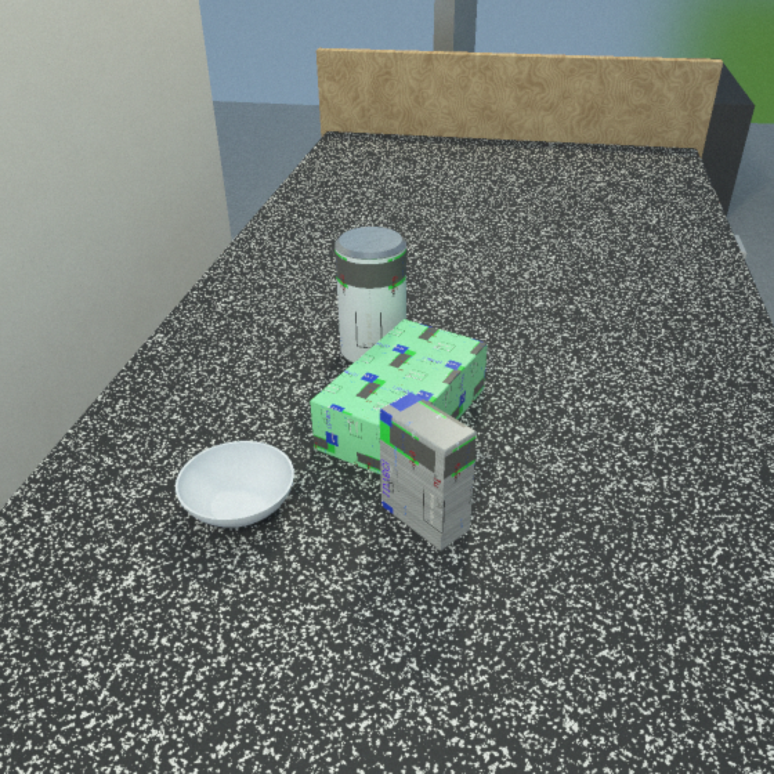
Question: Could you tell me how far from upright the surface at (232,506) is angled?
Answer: 90°

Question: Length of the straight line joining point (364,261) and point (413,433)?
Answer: 22.1 cm

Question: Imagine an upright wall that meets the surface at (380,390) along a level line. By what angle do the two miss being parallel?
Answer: 90°

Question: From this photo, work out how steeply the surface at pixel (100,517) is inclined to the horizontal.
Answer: 0°

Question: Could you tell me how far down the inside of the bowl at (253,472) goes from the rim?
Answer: 2.6 cm

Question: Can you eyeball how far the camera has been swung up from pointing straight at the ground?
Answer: 55°

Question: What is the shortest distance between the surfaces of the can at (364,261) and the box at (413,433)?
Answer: 17.2 cm

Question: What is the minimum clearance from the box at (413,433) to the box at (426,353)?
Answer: 0.6 cm

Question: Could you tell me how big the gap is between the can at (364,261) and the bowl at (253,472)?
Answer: 16.6 cm

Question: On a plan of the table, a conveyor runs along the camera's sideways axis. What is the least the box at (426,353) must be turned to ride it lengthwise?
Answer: 59°

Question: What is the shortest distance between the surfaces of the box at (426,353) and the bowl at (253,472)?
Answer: 4.1 cm

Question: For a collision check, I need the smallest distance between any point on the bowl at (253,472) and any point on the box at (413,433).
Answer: 6.6 cm

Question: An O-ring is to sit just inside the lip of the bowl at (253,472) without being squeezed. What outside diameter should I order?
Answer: 8.5 cm

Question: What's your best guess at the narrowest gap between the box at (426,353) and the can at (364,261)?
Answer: 0.5 cm

